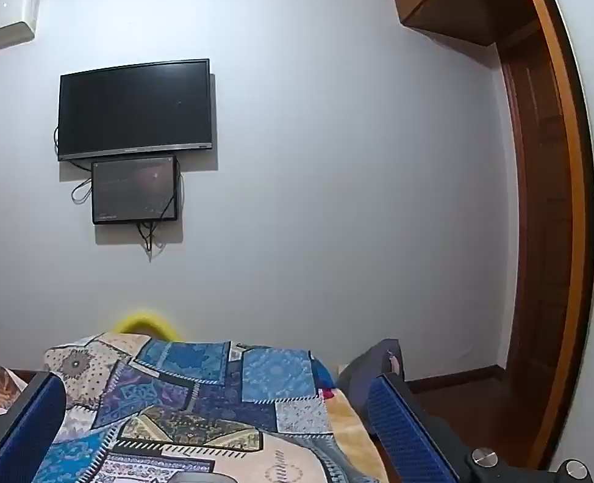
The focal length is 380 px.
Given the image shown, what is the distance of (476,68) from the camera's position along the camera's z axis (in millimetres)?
1955

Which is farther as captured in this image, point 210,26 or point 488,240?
point 488,240

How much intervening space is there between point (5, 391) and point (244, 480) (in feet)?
3.140

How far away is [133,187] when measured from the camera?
1506 mm

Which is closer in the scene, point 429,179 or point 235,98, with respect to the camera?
point 235,98

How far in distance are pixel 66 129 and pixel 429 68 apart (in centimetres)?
189.7

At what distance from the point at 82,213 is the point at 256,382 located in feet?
3.859

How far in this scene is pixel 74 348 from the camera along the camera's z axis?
2.668ft

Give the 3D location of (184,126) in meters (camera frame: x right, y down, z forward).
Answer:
(-0.471, -0.509, 1.547)

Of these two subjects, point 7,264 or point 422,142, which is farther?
point 422,142

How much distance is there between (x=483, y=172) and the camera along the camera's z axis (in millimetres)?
1963

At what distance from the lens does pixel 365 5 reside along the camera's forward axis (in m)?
1.793

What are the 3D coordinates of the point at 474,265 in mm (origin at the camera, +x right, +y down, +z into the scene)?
(1020, 111, 1974)

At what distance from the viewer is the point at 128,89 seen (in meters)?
1.481

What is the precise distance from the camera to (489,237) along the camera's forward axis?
1988mm

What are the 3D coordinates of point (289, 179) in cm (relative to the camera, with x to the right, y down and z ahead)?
(-3.0, -28.4, 172.2)

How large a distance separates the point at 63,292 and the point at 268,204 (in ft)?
3.460

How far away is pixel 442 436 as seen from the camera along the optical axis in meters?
0.087

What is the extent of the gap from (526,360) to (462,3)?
1.886m

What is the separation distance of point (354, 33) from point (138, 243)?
153.8 cm

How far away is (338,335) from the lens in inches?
71.34
